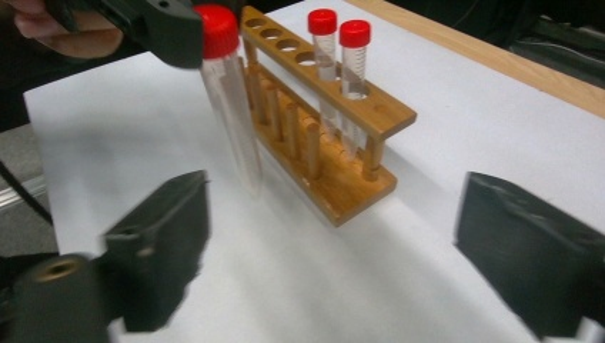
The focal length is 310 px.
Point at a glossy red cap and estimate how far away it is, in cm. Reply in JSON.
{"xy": [321, 19], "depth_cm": 21.1}
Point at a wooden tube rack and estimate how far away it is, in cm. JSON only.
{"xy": [346, 183], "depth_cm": 26.4}
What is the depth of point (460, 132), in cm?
32.3
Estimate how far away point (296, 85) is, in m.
0.40
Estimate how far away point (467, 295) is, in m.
0.21
